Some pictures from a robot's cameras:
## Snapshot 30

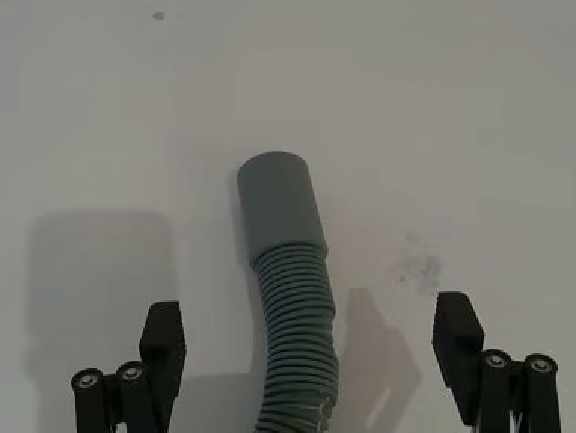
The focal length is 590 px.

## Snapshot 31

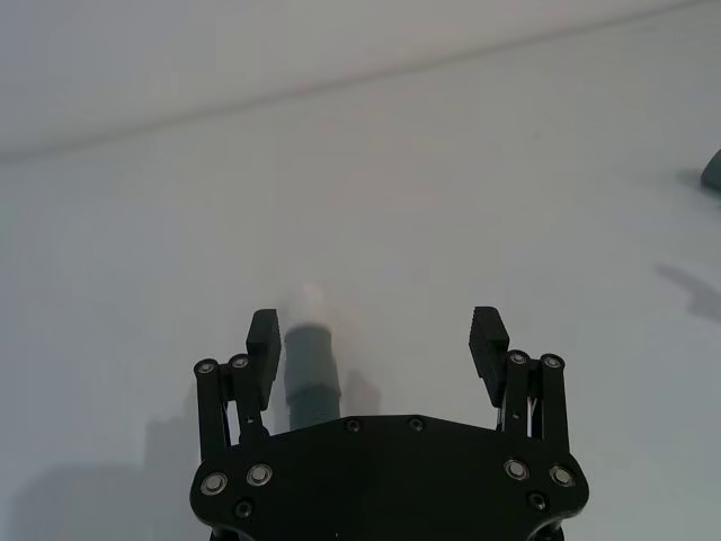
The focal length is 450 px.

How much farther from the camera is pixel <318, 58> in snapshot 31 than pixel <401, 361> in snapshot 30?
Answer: 178 millimetres
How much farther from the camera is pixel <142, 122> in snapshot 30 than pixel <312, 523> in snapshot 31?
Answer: 141 millimetres
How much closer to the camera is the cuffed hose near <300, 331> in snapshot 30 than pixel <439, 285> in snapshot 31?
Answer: 75 millimetres
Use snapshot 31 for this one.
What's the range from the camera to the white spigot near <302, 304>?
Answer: 247 millimetres
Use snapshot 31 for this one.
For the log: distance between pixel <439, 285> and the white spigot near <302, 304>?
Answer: 78 millimetres
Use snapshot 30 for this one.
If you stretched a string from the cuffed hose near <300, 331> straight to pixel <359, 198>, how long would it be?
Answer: 73 millimetres
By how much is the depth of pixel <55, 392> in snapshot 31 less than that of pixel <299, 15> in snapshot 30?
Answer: 52 millimetres
